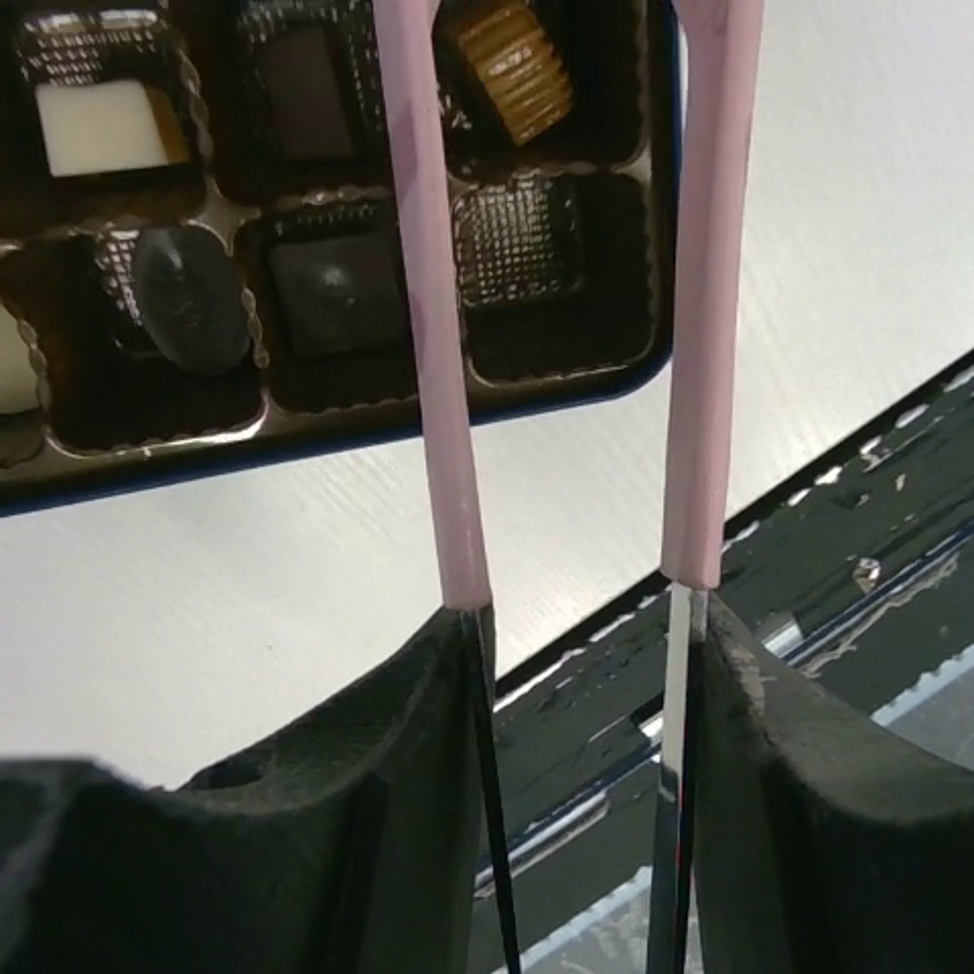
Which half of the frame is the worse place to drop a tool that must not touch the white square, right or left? left
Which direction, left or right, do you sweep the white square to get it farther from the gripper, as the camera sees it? left
